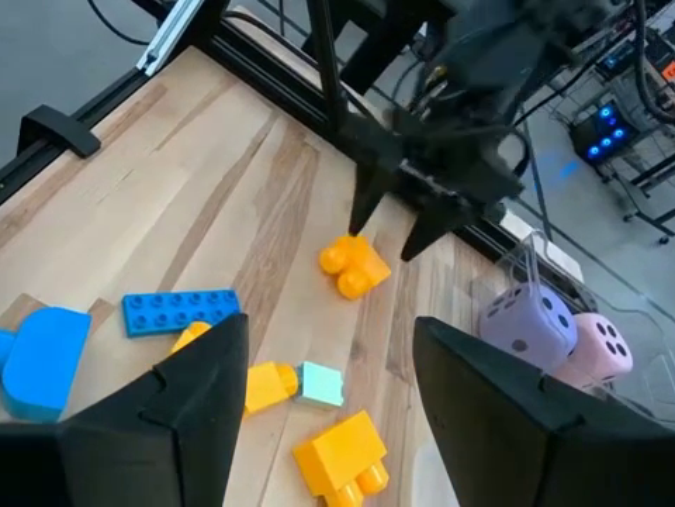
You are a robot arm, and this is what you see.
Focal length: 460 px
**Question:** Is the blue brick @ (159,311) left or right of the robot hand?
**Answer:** left

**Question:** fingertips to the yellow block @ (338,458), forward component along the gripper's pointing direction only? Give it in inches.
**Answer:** approx. 6.7 in

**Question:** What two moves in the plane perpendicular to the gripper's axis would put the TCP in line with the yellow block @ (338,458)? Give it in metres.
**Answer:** 0.026 m to the right, then 0.207 m down

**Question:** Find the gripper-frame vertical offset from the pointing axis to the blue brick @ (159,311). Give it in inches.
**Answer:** 4.3 in down

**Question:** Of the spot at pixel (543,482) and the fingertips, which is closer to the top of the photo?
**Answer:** the fingertips

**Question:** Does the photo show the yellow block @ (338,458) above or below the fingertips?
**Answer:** below

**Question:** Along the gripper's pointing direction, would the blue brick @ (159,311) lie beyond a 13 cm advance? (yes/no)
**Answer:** yes

